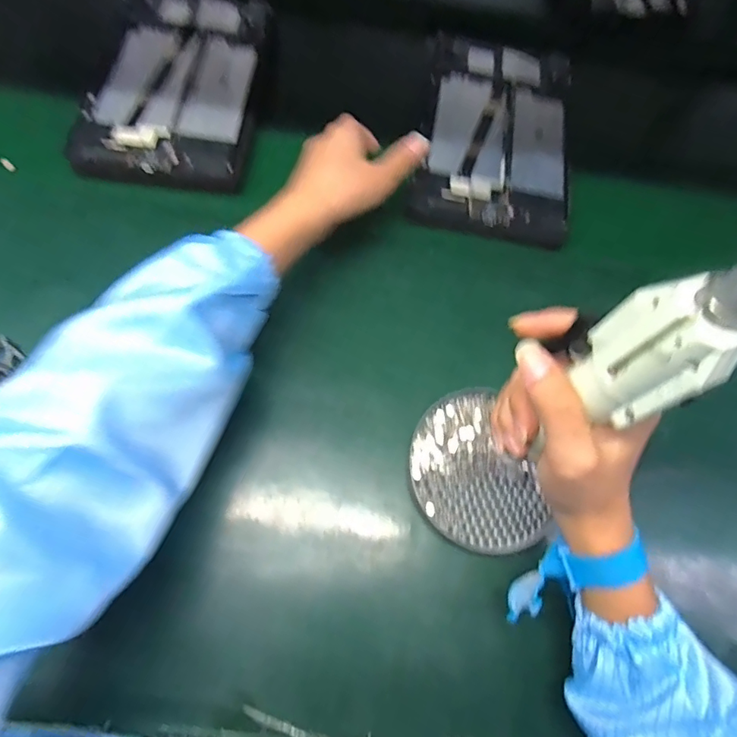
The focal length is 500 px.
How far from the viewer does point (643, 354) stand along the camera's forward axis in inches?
7.65

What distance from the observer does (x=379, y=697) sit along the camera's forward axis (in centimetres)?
32.9

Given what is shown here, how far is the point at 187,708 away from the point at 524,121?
572 millimetres

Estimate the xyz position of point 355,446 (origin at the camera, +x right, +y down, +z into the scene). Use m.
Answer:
(-0.010, 0.059, 0.386)

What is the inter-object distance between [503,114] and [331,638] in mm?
496

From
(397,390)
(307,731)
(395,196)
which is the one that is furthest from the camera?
(395,196)

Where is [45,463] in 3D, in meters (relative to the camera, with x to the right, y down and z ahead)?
(-0.141, 0.041, 0.223)

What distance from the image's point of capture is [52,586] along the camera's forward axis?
8.80 inches

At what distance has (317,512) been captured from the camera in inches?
14.46

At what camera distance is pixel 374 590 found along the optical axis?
351mm

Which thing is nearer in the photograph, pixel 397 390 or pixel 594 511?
pixel 594 511

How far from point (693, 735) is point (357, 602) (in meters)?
0.198

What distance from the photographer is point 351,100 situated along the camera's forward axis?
1.838 ft

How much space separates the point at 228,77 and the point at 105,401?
1.280 feet

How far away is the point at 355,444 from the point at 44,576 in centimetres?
21.3

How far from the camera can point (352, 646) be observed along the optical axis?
0.340 metres

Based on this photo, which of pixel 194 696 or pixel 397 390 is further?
pixel 397 390

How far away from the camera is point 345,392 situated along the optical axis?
39.9 cm

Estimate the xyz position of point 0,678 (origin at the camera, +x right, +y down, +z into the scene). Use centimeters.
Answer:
(-14.5, 12.2, 20.3)

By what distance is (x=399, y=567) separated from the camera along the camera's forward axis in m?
0.355

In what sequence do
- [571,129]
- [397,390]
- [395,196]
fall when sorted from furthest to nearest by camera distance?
1. [571,129]
2. [395,196]
3. [397,390]

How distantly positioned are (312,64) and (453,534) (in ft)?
1.762

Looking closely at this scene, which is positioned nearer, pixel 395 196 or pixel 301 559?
pixel 301 559
